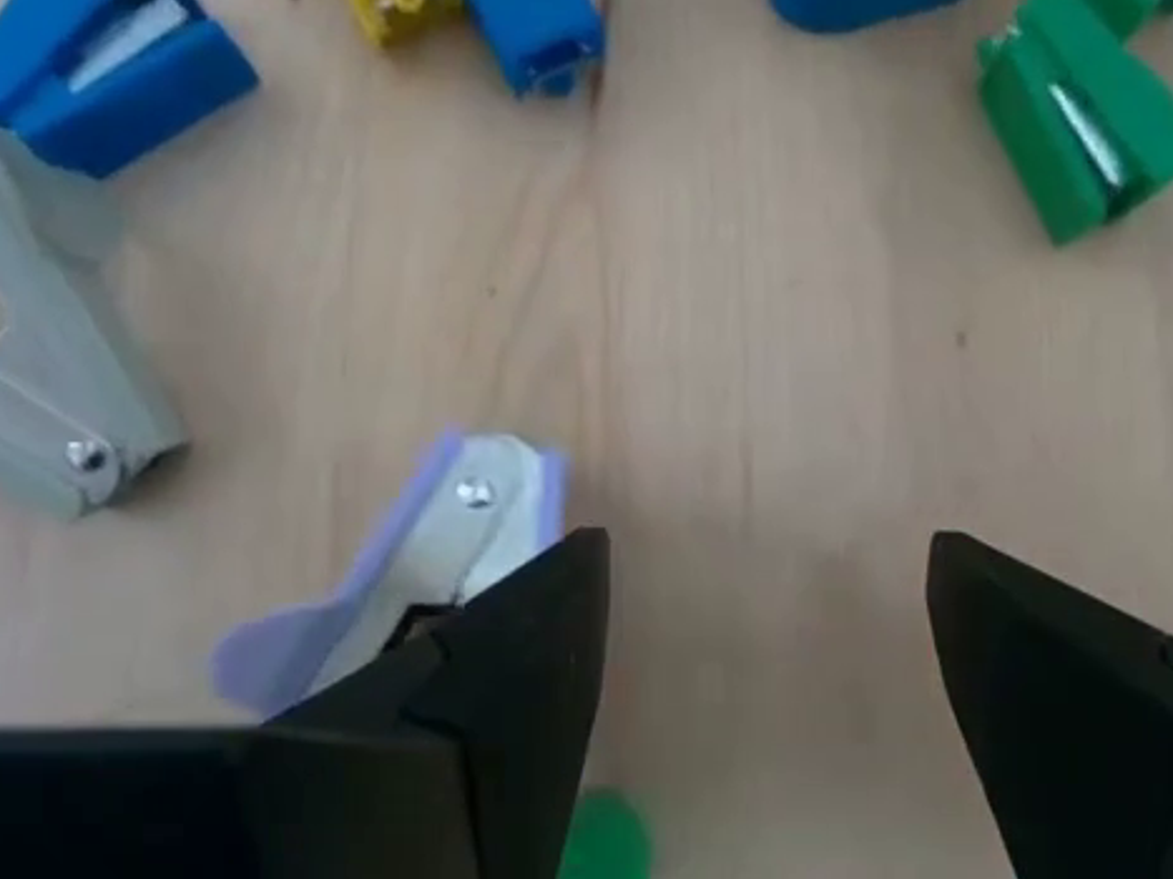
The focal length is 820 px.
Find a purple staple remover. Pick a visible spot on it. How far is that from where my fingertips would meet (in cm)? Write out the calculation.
Where the fingertips would meet: at (782, 573), depth ≈ 10.9 cm
Purple staple remover: at (473, 518), depth ≈ 12.2 cm
Ahead = object depth - fingertip depth = 12.2 - 10.9 = 1.3 cm
Right of the fingertips ≈ -4.5 cm
Down from the fingertips ≈ -0.6 cm
Straight-line distance = √(ahead² + right² + down²) = √(1.3² + (-4.5)² + (-0.6)²) = 4.7 cm
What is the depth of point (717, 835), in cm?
12.5
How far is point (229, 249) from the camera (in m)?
0.14
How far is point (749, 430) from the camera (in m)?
0.14
